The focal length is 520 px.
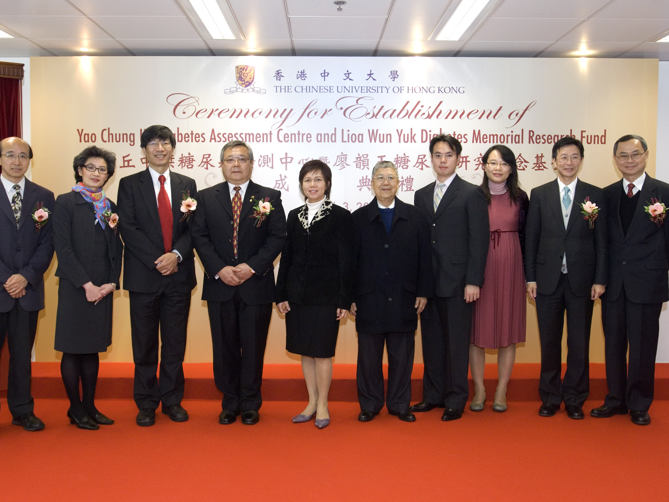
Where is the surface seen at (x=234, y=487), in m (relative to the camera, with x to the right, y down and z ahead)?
(-0.52, 1.24, 2.69)

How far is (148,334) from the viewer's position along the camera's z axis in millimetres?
3510

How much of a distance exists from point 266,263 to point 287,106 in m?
2.00

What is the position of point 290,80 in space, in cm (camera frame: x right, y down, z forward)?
(-41, -160, 484)

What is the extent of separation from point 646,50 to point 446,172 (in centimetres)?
276

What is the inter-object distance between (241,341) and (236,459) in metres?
0.83

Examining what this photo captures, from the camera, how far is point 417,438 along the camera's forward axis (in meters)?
3.32

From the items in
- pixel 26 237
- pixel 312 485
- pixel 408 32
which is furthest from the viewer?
pixel 408 32

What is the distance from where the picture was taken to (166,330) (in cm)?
358

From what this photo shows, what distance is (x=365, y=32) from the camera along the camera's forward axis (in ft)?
14.6

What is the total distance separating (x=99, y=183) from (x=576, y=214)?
10.8ft

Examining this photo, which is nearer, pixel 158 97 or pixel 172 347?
pixel 172 347

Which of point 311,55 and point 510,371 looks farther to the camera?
point 311,55

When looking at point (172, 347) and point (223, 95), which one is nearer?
point (172, 347)

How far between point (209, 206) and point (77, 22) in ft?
6.83

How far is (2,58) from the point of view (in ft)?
16.3

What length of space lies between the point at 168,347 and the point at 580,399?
2.97 metres

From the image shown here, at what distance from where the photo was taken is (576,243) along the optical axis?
12.0ft

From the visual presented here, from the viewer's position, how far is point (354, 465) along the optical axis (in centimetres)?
294

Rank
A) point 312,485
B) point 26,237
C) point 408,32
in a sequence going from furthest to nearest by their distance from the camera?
point 408,32 → point 26,237 → point 312,485

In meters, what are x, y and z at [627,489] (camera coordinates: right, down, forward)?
(1.52, 1.24, 2.71)

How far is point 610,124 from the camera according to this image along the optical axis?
493cm

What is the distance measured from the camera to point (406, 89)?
16.0 ft
